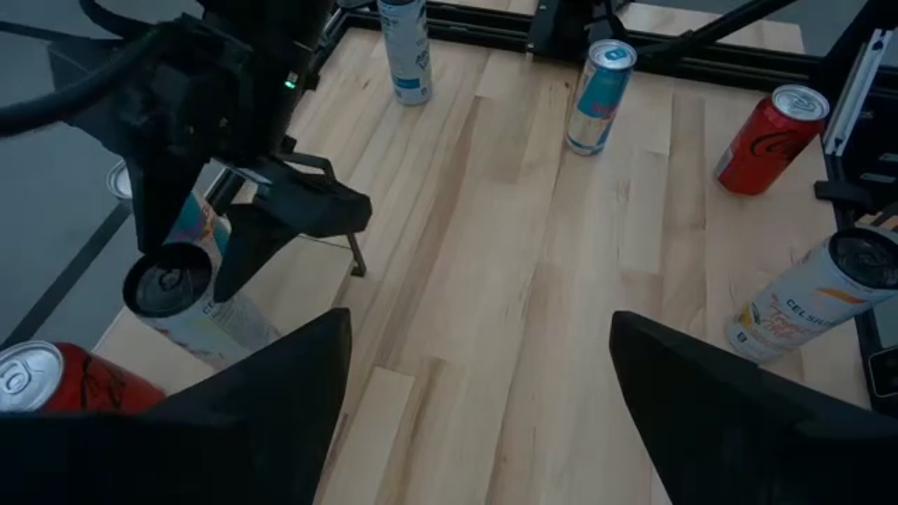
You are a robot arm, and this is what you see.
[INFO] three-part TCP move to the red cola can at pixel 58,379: 26.2 cm left, 11.6 cm down, 14.5 cm forward
